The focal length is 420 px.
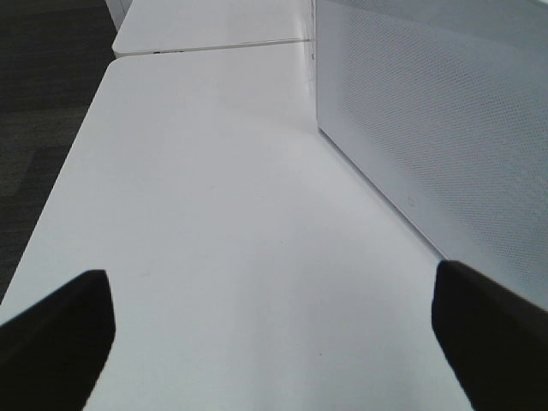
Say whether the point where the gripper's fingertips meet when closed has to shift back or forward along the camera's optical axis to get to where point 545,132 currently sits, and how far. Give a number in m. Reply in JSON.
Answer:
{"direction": "forward", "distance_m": 0.128}

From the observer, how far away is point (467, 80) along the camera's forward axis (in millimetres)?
288

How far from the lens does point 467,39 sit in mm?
275

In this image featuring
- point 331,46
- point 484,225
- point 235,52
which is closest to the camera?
point 484,225

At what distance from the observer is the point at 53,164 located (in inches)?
63.02

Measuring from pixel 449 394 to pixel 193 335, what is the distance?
21.5cm

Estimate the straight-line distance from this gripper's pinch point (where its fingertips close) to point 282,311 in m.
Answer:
0.28

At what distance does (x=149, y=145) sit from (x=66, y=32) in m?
2.13

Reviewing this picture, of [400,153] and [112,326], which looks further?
[400,153]

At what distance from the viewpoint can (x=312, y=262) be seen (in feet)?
1.37

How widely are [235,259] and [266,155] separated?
15.3cm

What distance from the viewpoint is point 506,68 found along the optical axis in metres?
0.26

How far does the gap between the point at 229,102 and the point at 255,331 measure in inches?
13.57

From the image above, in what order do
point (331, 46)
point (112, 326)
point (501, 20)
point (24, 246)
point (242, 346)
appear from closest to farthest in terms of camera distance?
point (112, 326), point (501, 20), point (242, 346), point (331, 46), point (24, 246)

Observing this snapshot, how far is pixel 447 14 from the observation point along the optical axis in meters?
0.28

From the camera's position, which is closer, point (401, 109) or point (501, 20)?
point (501, 20)

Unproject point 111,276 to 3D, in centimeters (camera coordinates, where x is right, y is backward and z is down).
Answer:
(-16.2, -42.9, 9.1)

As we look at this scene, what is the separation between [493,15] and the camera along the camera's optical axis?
251 millimetres

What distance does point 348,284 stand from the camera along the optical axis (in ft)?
1.31

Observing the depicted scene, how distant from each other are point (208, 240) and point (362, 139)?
19.6 centimetres

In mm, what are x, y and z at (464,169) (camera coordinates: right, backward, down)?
(147, -325, -13)

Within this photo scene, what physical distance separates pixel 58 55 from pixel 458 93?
7.496 ft

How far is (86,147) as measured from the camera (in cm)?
57.0

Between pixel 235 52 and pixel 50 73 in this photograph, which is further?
pixel 50 73

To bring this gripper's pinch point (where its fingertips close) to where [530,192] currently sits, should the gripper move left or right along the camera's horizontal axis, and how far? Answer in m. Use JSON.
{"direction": "right", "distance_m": 0.167}

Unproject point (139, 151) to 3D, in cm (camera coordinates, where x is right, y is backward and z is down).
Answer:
(-17.2, -55.2, -4.6)

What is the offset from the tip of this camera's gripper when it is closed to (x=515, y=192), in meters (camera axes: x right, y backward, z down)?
(0.164, -0.167, -0.028)
